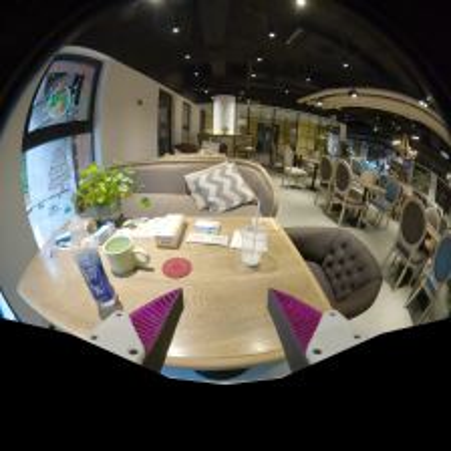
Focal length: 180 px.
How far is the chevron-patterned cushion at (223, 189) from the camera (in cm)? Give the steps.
Actual size ≈ 35.5 cm
Edges: (203, 198), (242, 181)
Size in pixels = √((242 − 203)² + (198 − 181)²) = 43 px
Distance = focal length × actual size / size in pixels = 180 × 35.5 / 43 = 148.6 cm
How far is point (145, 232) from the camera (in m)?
0.664
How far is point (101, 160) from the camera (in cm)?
161.4
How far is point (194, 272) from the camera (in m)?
0.493
